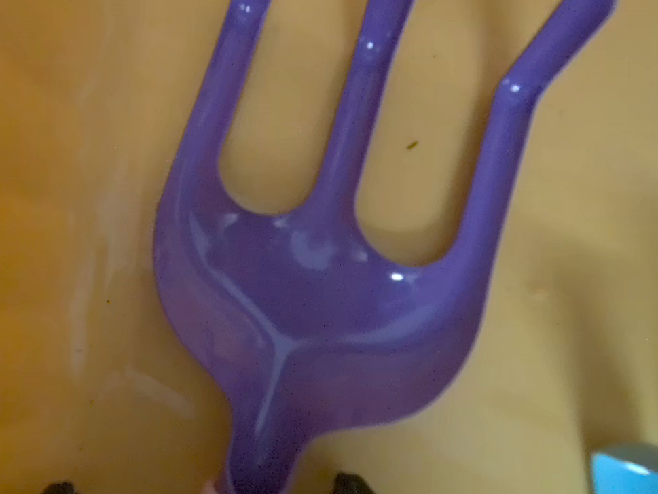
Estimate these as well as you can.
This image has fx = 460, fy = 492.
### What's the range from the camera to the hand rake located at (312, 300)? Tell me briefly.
About 9.9 cm.

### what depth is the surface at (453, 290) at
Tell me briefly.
The camera is 10.9 cm from the surface at (453, 290).

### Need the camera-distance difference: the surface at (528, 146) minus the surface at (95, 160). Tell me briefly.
It's 2.4 cm farther away.

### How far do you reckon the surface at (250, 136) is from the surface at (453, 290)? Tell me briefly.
I'd say 5.4 cm.

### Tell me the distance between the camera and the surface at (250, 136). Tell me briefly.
About 10.3 cm.

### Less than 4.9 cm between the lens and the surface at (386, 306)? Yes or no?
No

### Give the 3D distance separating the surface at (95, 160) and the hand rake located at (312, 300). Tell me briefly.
I get 5.6 cm.

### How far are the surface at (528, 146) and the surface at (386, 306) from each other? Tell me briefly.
I'd say 4.8 cm.

